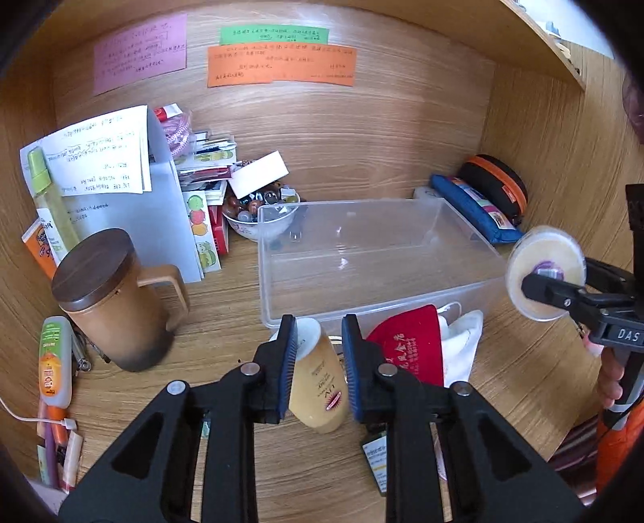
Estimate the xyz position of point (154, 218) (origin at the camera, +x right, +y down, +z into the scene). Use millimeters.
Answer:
(-179, -44, 218)

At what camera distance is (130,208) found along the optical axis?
199 mm

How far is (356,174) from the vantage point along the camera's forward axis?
408 mm

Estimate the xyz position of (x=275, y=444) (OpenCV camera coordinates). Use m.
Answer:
(-0.037, 0.148, 0.155)

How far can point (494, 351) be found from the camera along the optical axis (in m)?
0.22

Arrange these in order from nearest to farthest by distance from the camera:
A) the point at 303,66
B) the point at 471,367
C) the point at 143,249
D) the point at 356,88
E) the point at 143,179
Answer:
the point at 143,179, the point at 471,367, the point at 143,249, the point at 303,66, the point at 356,88

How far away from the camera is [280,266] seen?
12.18 inches

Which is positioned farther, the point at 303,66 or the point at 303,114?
the point at 303,114

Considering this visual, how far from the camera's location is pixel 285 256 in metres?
0.32

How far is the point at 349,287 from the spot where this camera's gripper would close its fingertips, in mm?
164

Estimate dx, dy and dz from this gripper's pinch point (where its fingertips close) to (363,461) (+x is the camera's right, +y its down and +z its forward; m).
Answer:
(0.033, 0.126, 0.016)

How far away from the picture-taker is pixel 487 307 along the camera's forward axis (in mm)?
251

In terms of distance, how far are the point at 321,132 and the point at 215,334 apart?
1.027 feet

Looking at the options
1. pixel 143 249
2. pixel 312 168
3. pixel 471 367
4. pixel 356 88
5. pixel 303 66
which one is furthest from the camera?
pixel 312 168

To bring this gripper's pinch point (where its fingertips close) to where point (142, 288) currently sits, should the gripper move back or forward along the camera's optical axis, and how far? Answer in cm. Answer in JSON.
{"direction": "forward", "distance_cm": 3.1}

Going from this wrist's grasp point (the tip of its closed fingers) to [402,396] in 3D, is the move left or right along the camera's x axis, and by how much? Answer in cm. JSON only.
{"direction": "right", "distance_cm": 2.3}

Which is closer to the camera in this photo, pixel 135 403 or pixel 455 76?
pixel 135 403

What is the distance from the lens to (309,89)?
29.1cm

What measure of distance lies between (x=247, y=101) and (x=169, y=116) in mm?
113

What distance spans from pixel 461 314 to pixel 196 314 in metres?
0.29

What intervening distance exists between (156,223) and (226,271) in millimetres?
109

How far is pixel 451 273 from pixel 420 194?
0.634 feet

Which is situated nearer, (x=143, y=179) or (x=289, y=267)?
(x=143, y=179)

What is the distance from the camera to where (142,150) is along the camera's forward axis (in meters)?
0.13

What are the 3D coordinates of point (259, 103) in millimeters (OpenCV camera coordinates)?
(-87, -216, 285)

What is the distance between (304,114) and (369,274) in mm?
247

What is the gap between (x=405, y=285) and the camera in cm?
30.0
